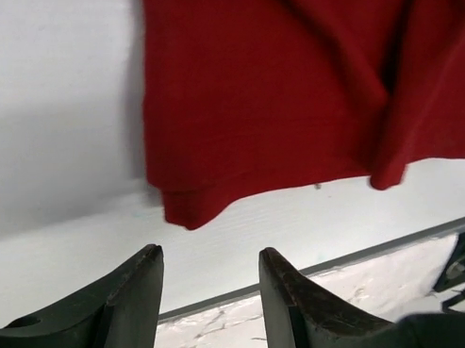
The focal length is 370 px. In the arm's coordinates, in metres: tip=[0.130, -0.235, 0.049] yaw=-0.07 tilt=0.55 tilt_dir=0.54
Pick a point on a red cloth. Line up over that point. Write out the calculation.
Red cloth: at (283, 85)
Going straight down, the gripper lands at: (188, 222)
Offset right in the picture ≈ 0.050 m
Offset up in the picture ≈ 0.054 m
Picture right, in the arm's axes = (cos(yaw), sin(yaw)) = (cos(-0.07), sin(-0.07)) = (0.998, -0.070)
Picture up, in the arm's axes = (-sin(yaw), cos(yaw)) = (0.070, 0.998)
Move = offset right · picture right + offset up · picture up = 0.050 · (0.998, -0.070) + 0.054 · (0.070, 0.998) = (0.054, 0.050) m
New position = tip + move = (0.130, -0.235) + (0.054, 0.050) = (0.184, -0.185) m
Distance to move = √(0.054² + 0.050²) = 0.074 m
Lined up already (within 0.02 m)? 0.074 ≥ 0.02, so no
